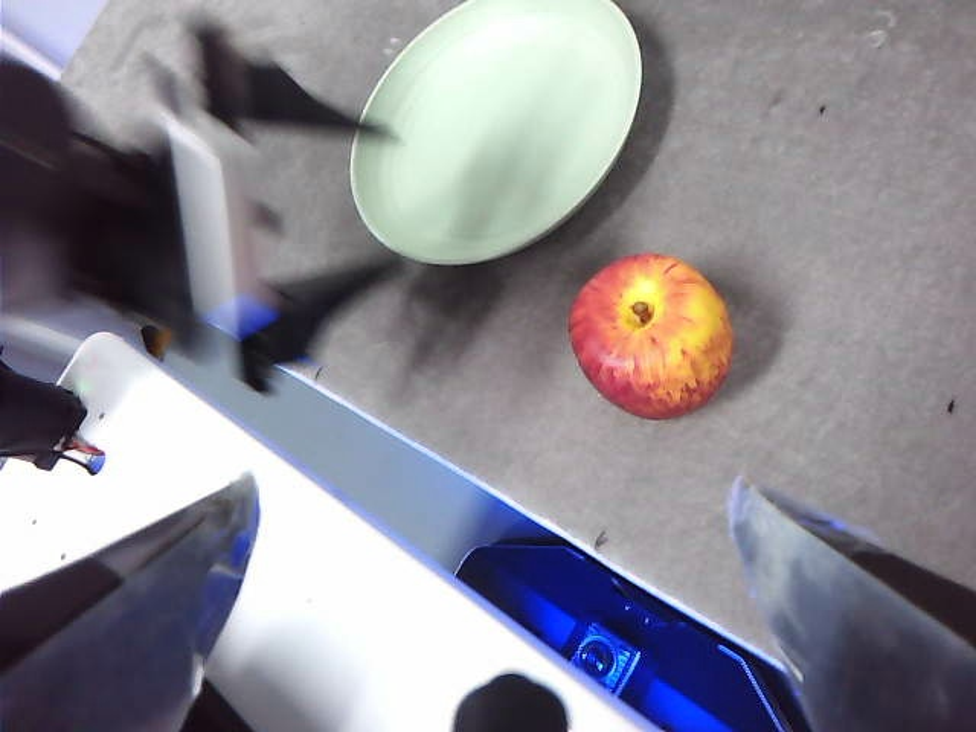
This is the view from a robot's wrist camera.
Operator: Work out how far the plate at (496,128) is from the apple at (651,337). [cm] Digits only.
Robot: 22.7
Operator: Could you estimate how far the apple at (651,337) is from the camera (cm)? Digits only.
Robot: 28.9
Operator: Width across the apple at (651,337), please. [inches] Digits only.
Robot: 3.0
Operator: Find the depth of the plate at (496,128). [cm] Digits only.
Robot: 45.1
